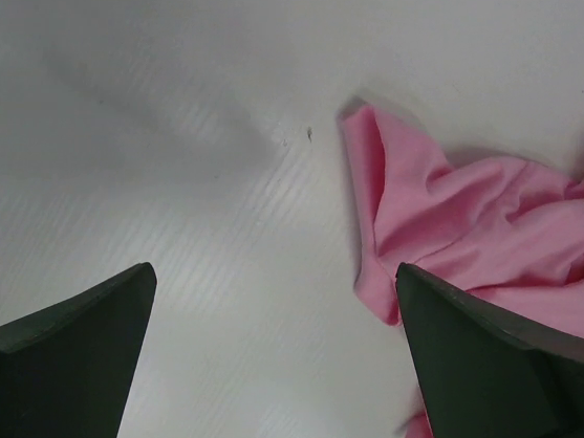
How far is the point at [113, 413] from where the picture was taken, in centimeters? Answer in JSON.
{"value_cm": 11.1}
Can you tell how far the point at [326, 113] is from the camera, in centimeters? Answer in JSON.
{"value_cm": 20.3}
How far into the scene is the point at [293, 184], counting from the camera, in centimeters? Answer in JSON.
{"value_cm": 20.9}
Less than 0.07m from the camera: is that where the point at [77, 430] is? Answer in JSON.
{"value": false}
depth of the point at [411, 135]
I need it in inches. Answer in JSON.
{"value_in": 8.0}
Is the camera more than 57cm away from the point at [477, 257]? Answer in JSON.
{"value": false}
